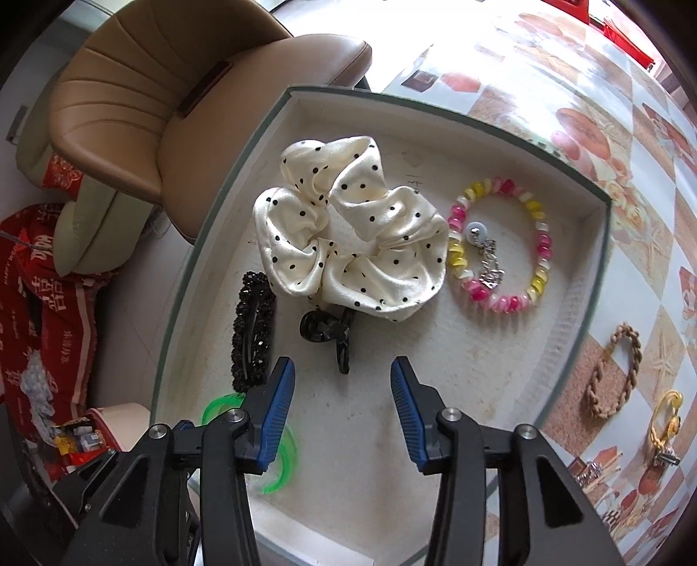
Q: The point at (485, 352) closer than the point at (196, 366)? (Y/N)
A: Y
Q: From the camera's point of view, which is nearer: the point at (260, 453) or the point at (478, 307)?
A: the point at (260, 453)
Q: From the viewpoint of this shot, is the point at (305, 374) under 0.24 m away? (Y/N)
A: Y
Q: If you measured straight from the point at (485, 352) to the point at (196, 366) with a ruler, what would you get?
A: 0.193 m
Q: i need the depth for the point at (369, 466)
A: 0.134 m
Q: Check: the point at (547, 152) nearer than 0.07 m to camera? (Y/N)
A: N
